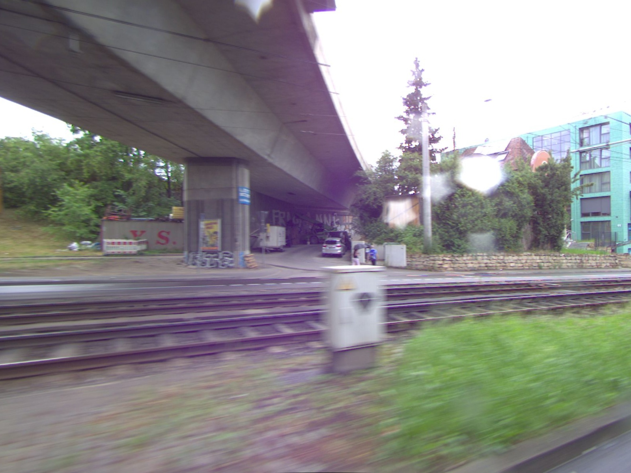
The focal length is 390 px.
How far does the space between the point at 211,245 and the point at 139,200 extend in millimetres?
20384

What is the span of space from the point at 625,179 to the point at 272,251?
4418cm

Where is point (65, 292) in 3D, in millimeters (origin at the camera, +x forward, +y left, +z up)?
(11341, 7160, -1547)

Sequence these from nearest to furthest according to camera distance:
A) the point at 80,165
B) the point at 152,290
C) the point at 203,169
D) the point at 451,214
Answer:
1. the point at 152,290
2. the point at 203,169
3. the point at 451,214
4. the point at 80,165

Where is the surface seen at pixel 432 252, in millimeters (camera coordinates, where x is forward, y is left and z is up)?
(27249, -8288, -1125)

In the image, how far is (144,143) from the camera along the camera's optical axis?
70.7 feet

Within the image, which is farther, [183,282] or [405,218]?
[405,218]

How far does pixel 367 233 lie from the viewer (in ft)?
113

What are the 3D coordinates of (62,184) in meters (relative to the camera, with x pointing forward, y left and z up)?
(39.21, 24.98, 4.93)

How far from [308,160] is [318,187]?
23.0ft

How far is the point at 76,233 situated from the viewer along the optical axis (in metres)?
35.5

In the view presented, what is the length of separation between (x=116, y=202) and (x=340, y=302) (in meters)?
38.3

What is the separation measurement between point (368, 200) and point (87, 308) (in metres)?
27.6

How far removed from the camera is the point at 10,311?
817 cm

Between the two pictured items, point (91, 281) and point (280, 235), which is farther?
point (280, 235)

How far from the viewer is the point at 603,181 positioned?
1849 inches

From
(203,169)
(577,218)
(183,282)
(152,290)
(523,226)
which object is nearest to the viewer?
(152,290)

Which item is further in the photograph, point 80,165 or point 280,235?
point 80,165

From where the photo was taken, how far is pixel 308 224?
56.2 m

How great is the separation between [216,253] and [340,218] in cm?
3631

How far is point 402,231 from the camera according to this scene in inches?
1184

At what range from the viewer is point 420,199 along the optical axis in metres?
32.3

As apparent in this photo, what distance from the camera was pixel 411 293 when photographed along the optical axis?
36.5ft
